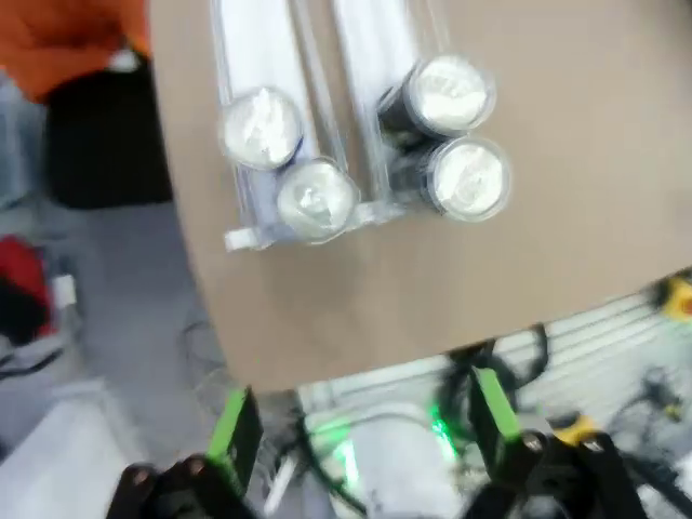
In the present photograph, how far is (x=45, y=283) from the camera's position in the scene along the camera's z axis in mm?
1018

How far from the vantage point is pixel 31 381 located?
1.256 m

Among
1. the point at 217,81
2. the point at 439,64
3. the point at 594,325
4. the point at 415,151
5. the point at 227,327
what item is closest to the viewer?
the point at 439,64

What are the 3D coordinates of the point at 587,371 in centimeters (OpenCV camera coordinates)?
(43.4, 17.0, 62.2)

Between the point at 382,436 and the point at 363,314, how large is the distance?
0.718 ft

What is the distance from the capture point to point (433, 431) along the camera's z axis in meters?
0.538

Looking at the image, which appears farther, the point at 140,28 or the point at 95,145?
the point at 95,145

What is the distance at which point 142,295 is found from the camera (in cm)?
124.4

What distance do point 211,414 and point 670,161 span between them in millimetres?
1546

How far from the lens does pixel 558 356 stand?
0.605m

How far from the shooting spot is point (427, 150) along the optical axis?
25.9cm

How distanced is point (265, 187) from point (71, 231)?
1242 millimetres

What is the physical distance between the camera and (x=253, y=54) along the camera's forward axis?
322 millimetres

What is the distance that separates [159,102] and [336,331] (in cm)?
29.4

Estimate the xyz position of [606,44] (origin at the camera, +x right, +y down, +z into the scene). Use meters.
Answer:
(0.328, -0.305, 0.367)

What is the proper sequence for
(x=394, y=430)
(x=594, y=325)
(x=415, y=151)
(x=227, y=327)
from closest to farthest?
(x=415, y=151) → (x=227, y=327) → (x=394, y=430) → (x=594, y=325)

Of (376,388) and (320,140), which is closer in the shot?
(320,140)

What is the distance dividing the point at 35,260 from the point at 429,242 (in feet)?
4.186

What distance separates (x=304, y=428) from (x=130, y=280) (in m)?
1.002

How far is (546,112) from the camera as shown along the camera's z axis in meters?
0.376

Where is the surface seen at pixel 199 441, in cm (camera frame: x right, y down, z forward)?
(-61.7, 65.0, 139.4)

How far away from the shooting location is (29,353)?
1188 mm
